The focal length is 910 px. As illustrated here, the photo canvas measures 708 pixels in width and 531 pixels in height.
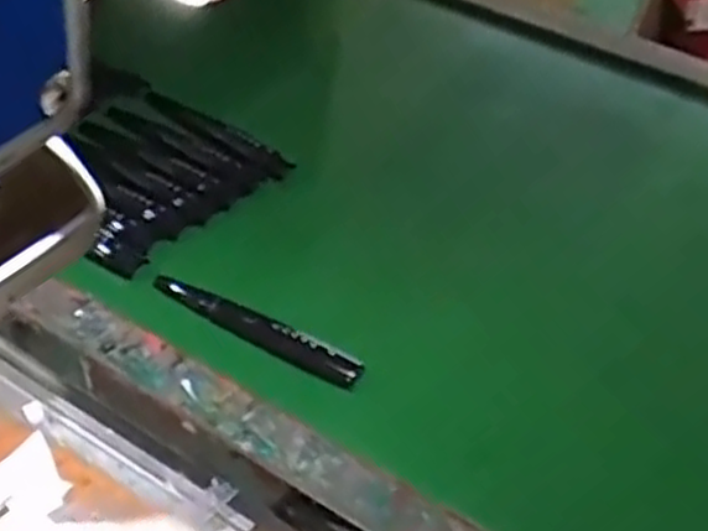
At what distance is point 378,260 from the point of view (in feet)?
4.17

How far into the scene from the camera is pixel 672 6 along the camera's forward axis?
172.3 cm

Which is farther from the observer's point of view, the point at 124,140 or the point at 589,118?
the point at 589,118

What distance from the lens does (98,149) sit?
2.756 ft

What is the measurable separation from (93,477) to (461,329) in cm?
68.6

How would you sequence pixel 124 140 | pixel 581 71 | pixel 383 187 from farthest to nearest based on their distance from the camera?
pixel 383 187, pixel 581 71, pixel 124 140

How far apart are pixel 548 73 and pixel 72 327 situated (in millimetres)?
605

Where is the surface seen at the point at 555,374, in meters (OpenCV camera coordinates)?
(0.254, 0.143, 1.210)

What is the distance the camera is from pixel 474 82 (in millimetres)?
1093

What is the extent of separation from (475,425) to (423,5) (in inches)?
22.00

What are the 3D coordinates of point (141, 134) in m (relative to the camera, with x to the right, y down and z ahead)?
(-0.201, -0.122, 0.865)

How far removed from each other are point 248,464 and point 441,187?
645mm

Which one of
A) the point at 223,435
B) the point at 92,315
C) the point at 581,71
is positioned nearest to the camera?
the point at 223,435

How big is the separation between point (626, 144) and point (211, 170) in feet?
1.56

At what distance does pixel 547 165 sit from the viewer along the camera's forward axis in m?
1.09

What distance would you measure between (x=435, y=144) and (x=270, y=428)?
0.62m

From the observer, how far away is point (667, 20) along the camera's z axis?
174.1 centimetres

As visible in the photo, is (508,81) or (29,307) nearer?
(29,307)

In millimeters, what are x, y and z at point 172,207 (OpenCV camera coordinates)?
(-159, -50, 798)

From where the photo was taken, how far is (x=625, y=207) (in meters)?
1.11

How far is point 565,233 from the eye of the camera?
3.702 feet

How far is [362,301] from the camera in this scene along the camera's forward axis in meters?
1.30

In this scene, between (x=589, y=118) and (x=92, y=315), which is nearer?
(x=92, y=315)
